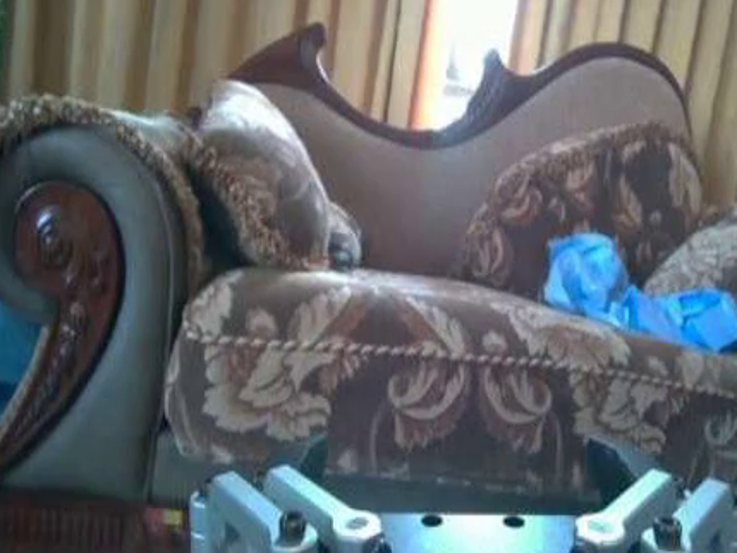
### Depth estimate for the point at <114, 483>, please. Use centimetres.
94.3 cm

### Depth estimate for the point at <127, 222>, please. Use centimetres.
89.8 cm

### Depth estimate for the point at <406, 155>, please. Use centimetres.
178.2 cm

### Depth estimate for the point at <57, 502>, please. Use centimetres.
93.7 cm

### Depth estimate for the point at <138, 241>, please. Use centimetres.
90.2 cm

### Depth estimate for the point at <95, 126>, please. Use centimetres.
87.4 cm

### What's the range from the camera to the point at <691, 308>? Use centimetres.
122.1 cm

